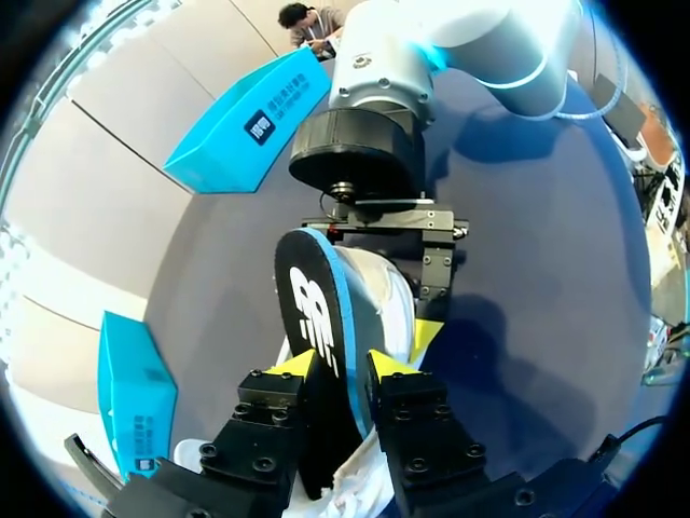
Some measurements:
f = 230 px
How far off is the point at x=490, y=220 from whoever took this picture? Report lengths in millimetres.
197 mm

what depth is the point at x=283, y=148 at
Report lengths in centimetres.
40.3 cm

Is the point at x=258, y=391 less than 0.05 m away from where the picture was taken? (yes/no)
no

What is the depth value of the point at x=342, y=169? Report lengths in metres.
0.111 m

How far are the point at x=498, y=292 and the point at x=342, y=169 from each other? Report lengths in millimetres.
171 mm

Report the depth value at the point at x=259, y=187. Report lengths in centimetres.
38.4 cm

